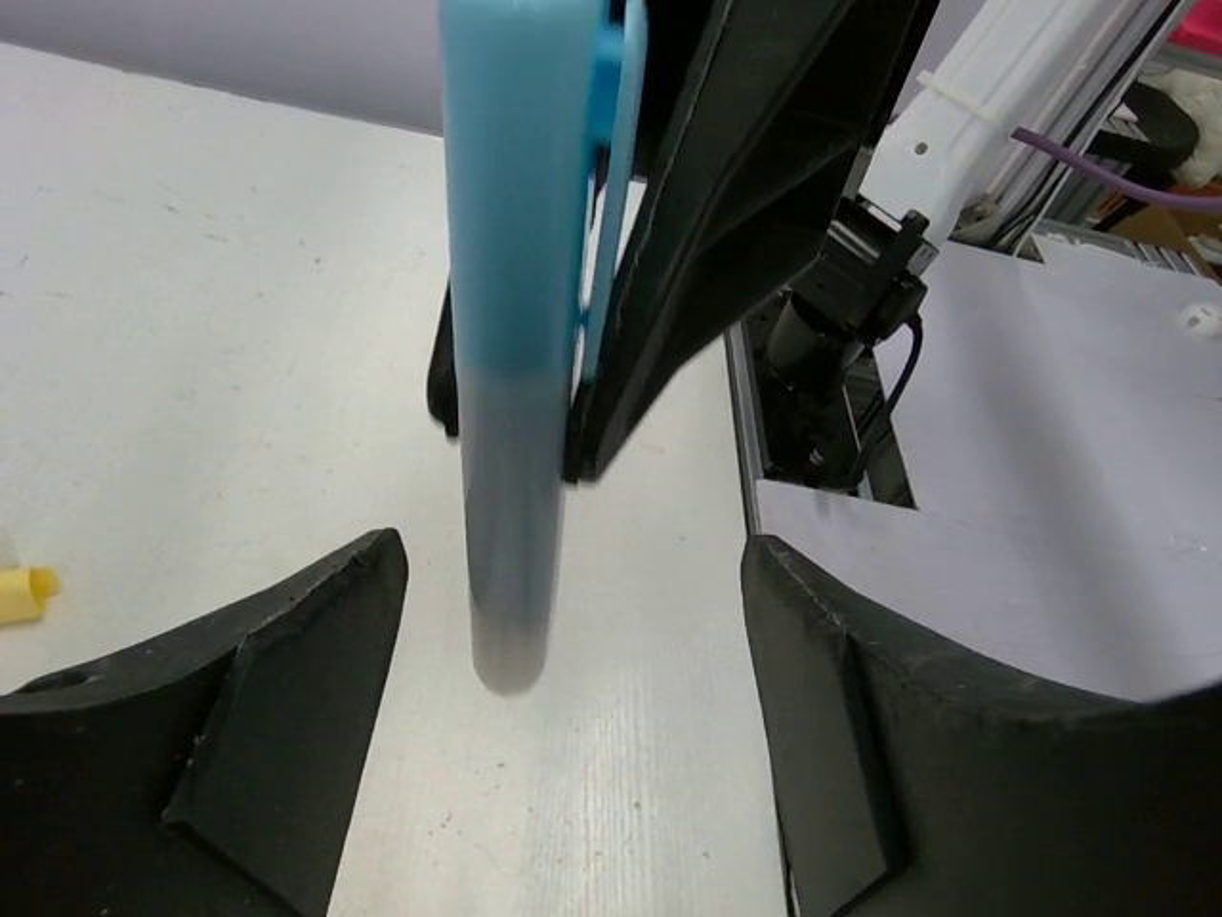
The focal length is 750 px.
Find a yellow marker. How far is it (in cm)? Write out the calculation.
Pixel: (31, 591)
Endpoints: (30, 568), (30, 619)
Size in the image = 619 − 568 = 51 px
True size ≈ 2.3 cm
Depth = focal length × true size / size in the image = 750 × 2.3 / 51 = 33.8 cm
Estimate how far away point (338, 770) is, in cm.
11.6
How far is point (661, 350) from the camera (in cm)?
11.8
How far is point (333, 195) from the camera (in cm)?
57.0
